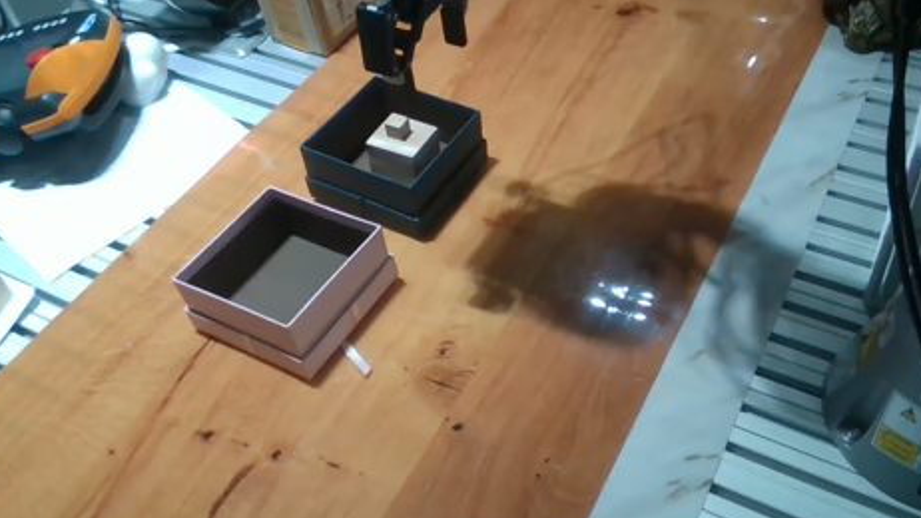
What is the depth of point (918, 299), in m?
0.692
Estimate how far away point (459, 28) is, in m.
0.846
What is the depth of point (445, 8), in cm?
83.8
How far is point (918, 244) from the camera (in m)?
0.707
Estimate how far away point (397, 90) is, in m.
0.793
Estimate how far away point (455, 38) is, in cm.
85.7
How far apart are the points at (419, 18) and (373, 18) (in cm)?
4.8
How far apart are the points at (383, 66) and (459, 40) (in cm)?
12.3
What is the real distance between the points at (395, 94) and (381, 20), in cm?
8.8
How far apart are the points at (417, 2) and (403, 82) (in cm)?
7.0
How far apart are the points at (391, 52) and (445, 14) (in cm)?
11.6
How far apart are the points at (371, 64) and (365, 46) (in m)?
0.017
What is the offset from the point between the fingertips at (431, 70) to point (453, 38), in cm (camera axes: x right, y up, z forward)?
1.8, 3.4, 2.1
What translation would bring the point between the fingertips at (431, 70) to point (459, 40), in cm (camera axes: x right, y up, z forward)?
2.4, 3.2, 1.9
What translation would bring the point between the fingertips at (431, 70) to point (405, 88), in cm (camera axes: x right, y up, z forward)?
-1.7, -2.5, -4.3
